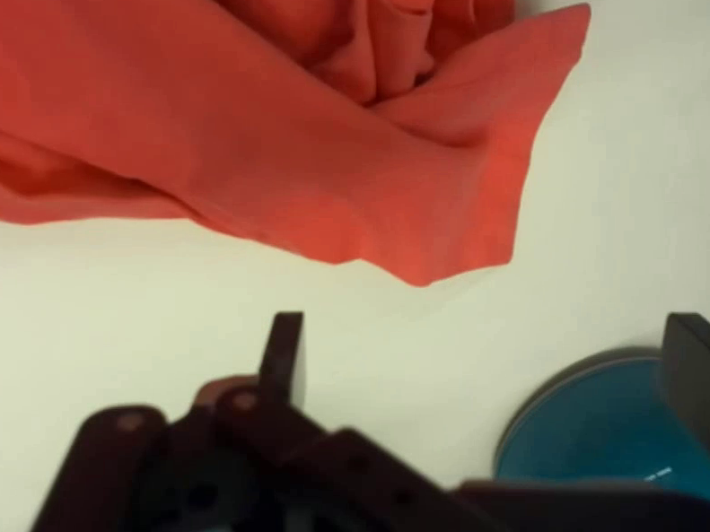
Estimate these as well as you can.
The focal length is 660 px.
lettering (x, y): no lettering visible
further back: the surface at (x=446, y=133) or the surface at (x=651, y=35): the surface at (x=651, y=35)
the surface at (x=347, y=396) depth estimate: 29.3 cm
towel position in the image: (x=178, y=108)
